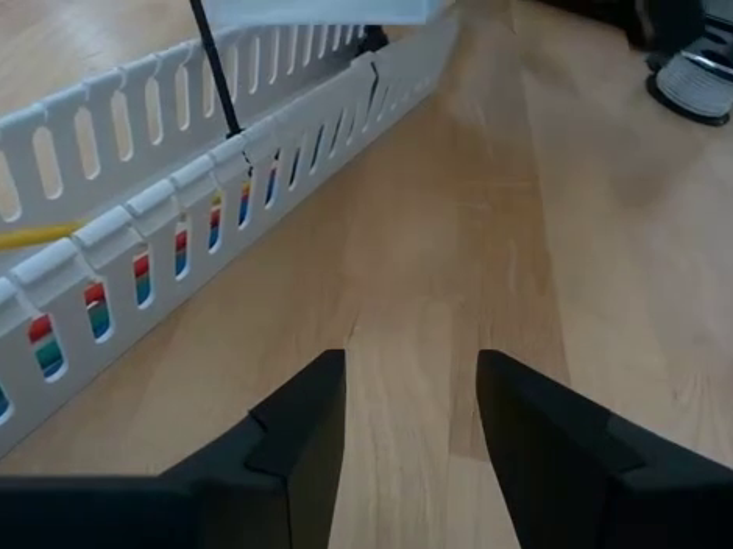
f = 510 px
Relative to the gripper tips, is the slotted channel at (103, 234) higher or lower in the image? Higher
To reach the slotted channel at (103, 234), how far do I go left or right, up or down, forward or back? Left 6.9 centimeters / up 2.8 centimeters / forward 1.0 centimeters
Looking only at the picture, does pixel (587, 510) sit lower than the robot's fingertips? Yes
